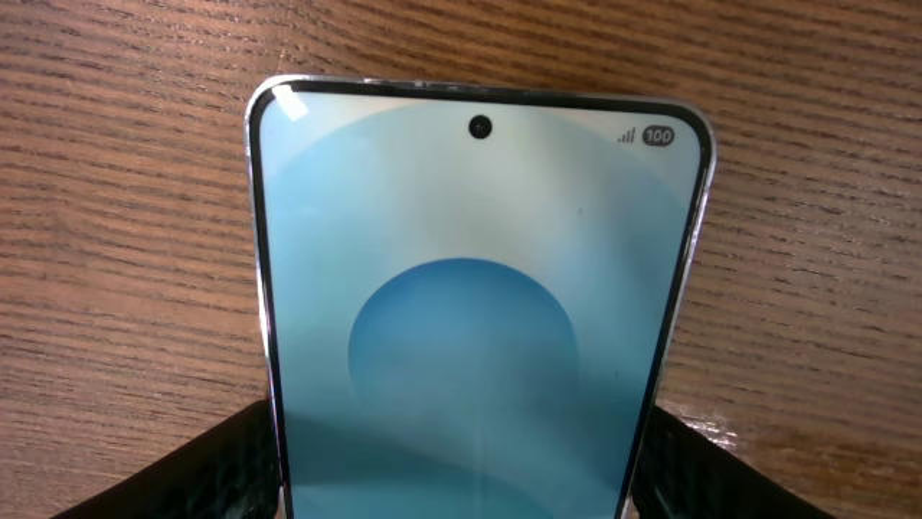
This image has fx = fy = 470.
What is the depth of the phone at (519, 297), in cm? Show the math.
True size ≈ 7.2 cm
Edges: (260, 297), (680, 297)
Size in pixels = 680 - 260 = 420 px
Depth = focal length * true size / size in pixels = 470 * 7.2 / 420 = 8.1 cm
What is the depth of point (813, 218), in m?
0.082
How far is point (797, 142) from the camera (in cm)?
7.7
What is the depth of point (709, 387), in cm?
9.4
